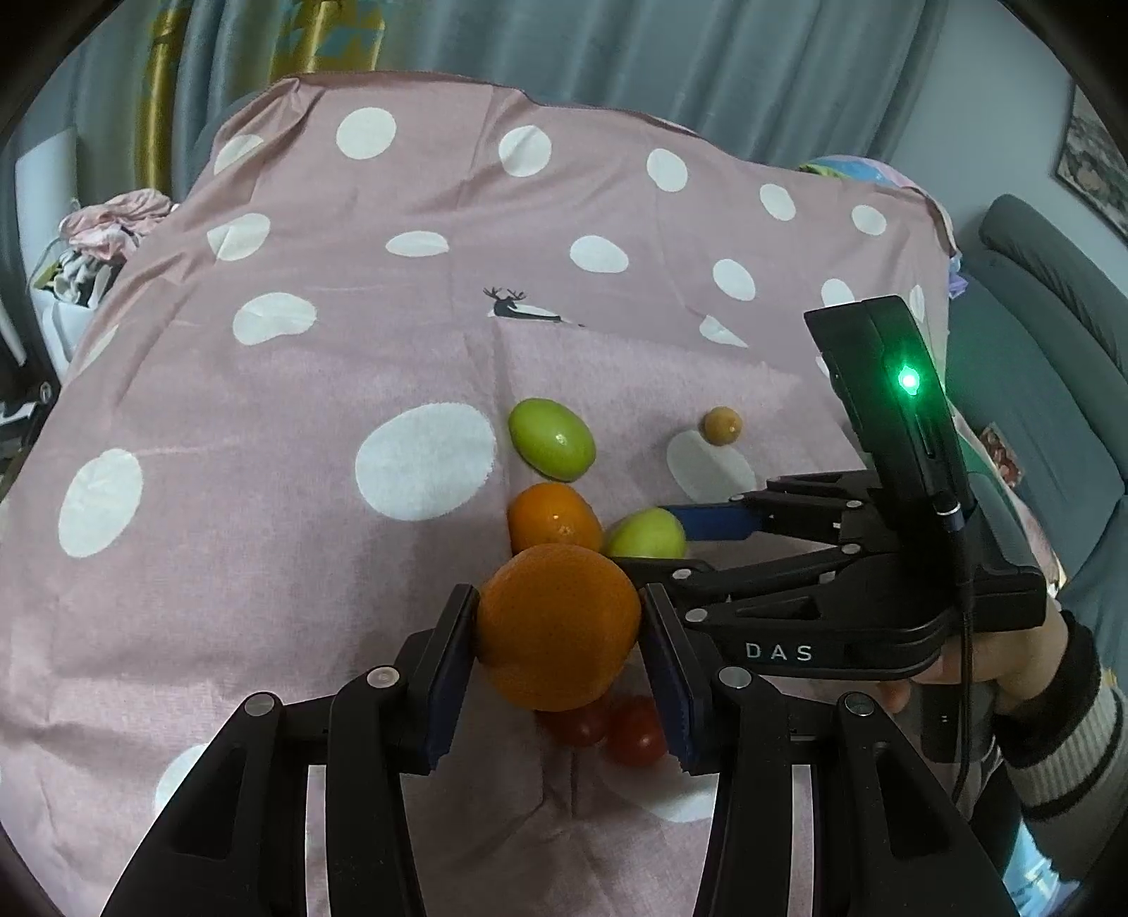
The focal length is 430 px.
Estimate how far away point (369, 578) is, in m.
0.158
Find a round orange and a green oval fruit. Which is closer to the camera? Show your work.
Round orange: at (558, 612), depth ≈ 9.5 cm
Green oval fruit: at (550, 437), depth ≈ 21.9 cm
Depths: 9.5 < 21.9
Closer: round orange
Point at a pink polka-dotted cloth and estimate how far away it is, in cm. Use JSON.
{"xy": [264, 479], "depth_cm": 17.9}
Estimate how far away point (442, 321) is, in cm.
30.4
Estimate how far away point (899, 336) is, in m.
0.078
